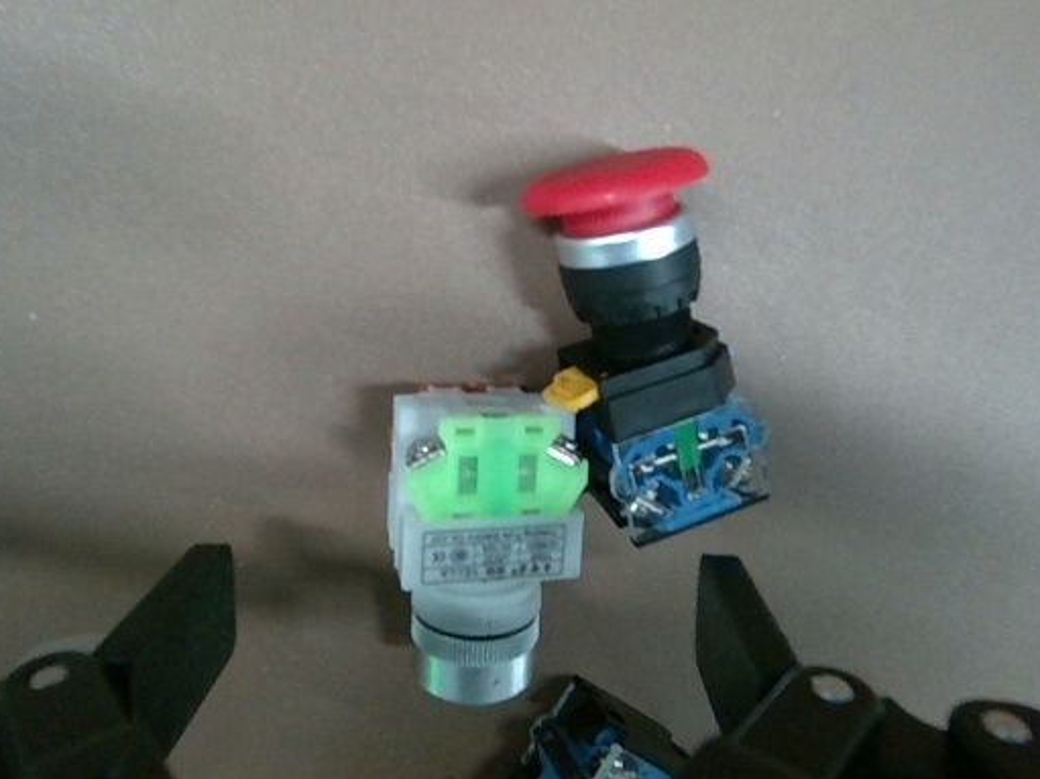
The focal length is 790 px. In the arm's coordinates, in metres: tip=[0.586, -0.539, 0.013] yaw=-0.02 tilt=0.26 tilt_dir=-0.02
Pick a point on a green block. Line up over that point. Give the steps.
Green block: at (481, 507)
Where the gripper would land: (467, 599)
Error right in the picture: about 0.001 m
Error up in the picture: about 0.023 m
Picture right, in the arm's axes = (cos(yaw), sin(yaw)) = (cos(-0.02), sin(-0.02)) = (1.000, -0.020)
Picture up, in the arm's axes = (-sin(yaw), cos(yaw)) = (0.020, 1.000)
Move = error right * picture right + error up * picture up = 0.001 * (1.000, -0.020) + 0.023 * (0.020, 1.000) = (0.001, 0.023) m
Target = tip + move = (0.586, -0.539) + (0.001, 0.023) = (0.587, -0.516) m
Length of the move = sqrt(0.001^2 + 0.023^2) = 0.023 m
Lined up before moving (within 0.02 m)? 0.023 >= 0.02, so no
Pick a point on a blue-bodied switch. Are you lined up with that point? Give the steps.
Blue-bodied switch: at (583, 753)
Where the gripper would land: (467, 599)
Error right in the picture: about 0.026 m
Error up in the picture: about -0.041 m
Picture right, in the arm's axes = (cos(yaw), sin(yaw)) = (cos(-0.02), sin(-0.02)) = (1.000, -0.020)
Picture up, in the arm's axes = (-sin(yaw), cos(yaw)) = (0.020, 1.000)
Move = error right * picture right + error up * picture up = 0.026 * (1.000, -0.020) + (-0.041) * (0.020, 1.000) = (0.025, -0.042) m
Target = tip + move = (0.586, -0.539) + (0.025, -0.042) = (0.611, -0.581) m
Length of the move = sqrt(0.025^2 + (-0.042)^2) = 0.049 m
Lined up (within 0.02 m)? 0.049 >= 0.02, so no
